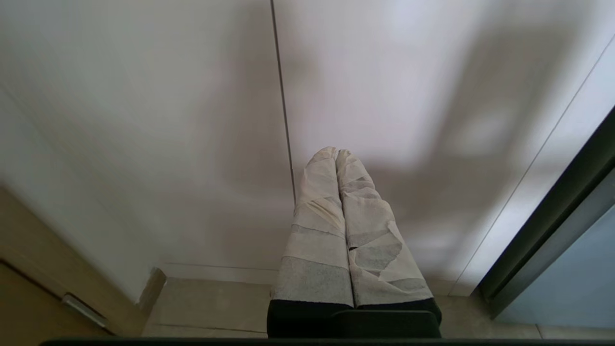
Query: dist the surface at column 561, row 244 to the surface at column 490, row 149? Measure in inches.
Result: Roughly 11.7 inches
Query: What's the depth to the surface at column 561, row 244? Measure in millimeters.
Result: Roughly 647 millimeters
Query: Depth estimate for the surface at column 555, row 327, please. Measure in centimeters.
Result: Roughly 91.7 centimeters
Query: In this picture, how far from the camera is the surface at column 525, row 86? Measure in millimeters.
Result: Roughly 458 millimeters
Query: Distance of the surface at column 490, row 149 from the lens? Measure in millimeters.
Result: Roughly 550 millimeters
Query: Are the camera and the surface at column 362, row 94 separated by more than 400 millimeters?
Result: Yes
